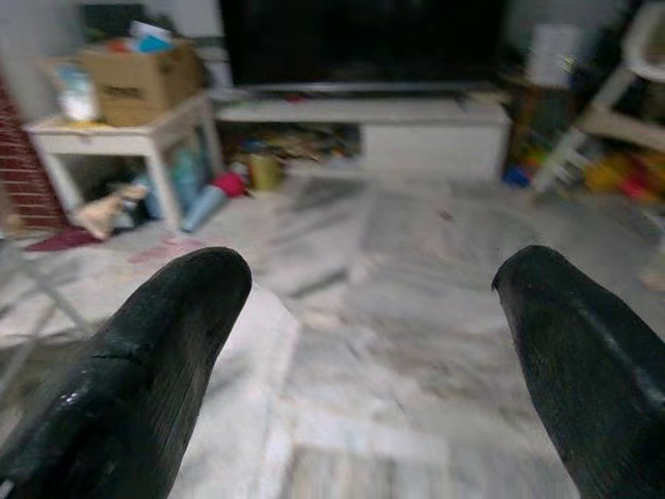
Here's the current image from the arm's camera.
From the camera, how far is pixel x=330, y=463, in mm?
Roughly 823 millimeters from the viewpoint.
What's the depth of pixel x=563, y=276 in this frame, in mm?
Close to 80 millimeters.
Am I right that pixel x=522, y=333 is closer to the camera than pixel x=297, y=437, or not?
Yes
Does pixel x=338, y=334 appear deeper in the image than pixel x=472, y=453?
Yes
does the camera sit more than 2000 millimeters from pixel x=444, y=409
No
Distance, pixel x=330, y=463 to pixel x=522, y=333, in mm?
Somewhere around 844 millimeters.
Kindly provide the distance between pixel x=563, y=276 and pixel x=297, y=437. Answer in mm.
Around 885 millimeters, point to point.
